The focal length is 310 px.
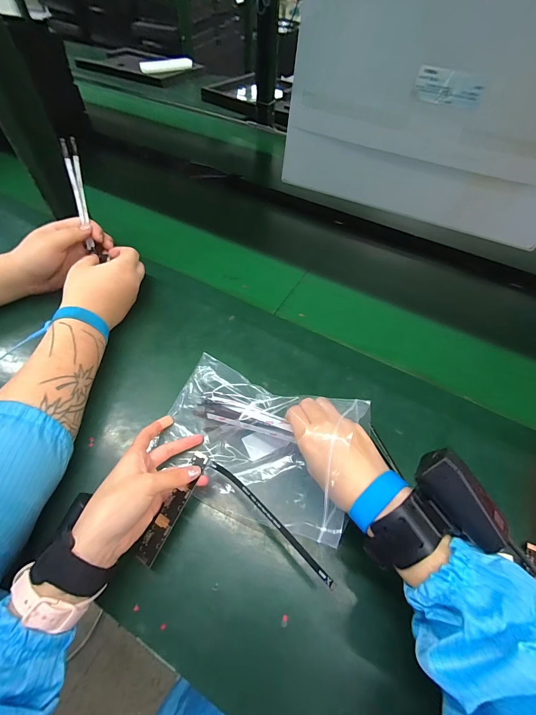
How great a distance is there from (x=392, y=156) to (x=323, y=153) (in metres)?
0.116

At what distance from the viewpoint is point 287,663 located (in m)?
0.268

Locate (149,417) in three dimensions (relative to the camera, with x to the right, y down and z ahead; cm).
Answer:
(-14.9, 7.5, 38.9)

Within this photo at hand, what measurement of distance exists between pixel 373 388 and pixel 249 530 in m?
0.237

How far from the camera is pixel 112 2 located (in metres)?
1.498

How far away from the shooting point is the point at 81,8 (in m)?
1.526

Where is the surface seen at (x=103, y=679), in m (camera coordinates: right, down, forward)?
(-0.421, 0.827, 0.794)

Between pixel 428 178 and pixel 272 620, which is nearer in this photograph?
pixel 272 620

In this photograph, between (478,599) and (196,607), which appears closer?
(478,599)

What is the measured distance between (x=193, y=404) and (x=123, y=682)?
0.926 meters

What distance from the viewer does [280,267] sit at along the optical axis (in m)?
0.609

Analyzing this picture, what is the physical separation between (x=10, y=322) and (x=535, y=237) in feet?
2.726

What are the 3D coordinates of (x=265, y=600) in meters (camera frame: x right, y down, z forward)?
(-0.002, 0.229, 0.292)

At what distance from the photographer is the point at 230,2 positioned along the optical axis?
4.501ft

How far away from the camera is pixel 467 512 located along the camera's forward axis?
0.745 feet

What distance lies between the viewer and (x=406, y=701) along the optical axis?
0.822ft

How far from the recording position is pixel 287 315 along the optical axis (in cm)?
49.7

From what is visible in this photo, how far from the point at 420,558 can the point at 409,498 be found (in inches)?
1.59

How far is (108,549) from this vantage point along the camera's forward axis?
25.3 cm

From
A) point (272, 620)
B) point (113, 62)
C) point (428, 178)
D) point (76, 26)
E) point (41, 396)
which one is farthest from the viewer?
point (76, 26)

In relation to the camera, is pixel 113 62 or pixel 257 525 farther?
pixel 113 62

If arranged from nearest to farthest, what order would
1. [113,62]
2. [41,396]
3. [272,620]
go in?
[272,620] → [41,396] → [113,62]

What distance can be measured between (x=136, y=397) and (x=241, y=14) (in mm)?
1954
